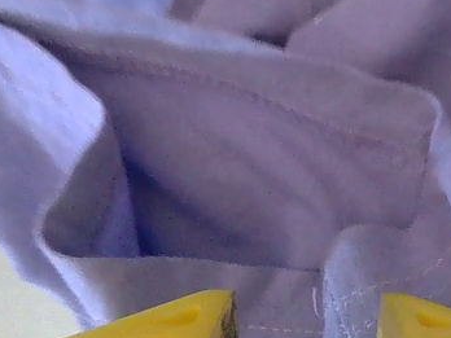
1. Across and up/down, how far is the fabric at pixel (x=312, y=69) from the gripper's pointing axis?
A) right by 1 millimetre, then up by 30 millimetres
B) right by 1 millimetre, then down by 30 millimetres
A
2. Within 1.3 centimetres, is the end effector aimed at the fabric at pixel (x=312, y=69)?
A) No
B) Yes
A
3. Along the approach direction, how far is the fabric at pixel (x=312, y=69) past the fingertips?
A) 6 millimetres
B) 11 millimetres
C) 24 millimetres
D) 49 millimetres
D
